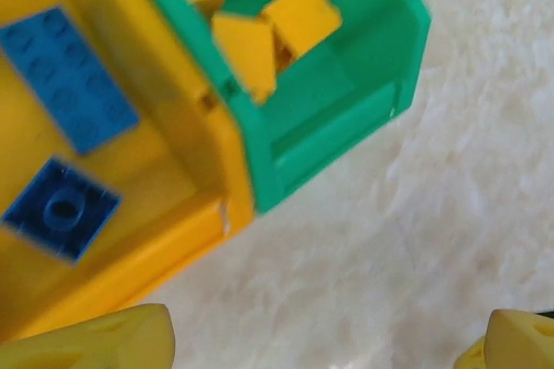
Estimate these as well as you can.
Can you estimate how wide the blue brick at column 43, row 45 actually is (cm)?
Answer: 3.1 centimeters
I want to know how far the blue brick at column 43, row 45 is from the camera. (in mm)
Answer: 193 millimeters
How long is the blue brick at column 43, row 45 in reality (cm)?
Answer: 6.3 centimeters
